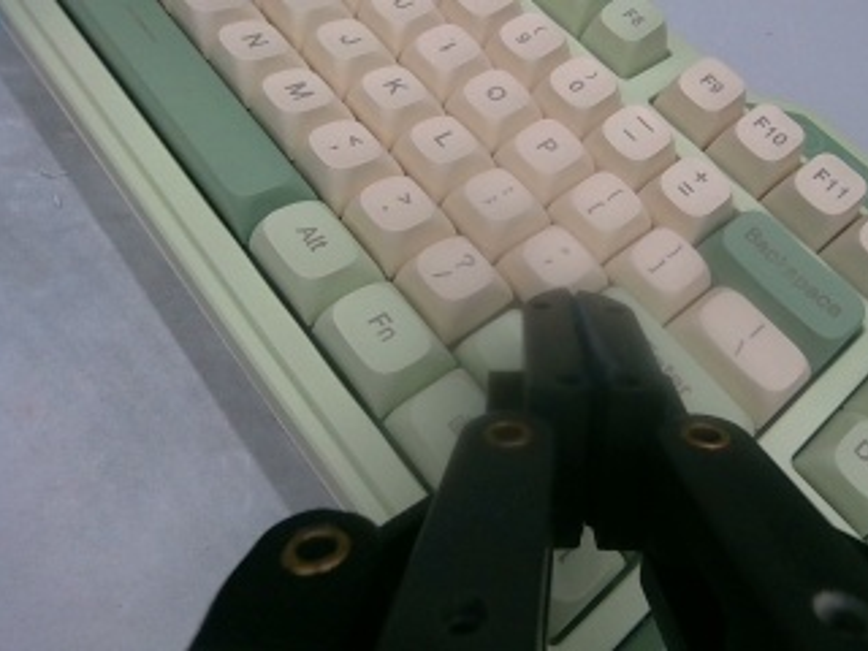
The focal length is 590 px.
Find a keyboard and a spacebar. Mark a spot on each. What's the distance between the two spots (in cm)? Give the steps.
Keyboard: at (394, 164), depth ≈ 12.8 cm
Spacebar: at (250, 183), depth ≈ 11.7 cm
Gap across the image ≈ 2.7 cm
Depth gap = 12.8 - 11.7 = 1.1 cm
Straight-line distance = √(gap across the image² + depth gap²) = √(2.7² + 1.1²) = 2.9 cm
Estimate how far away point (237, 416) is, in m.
0.122
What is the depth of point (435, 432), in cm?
10.0
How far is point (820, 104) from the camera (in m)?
0.218
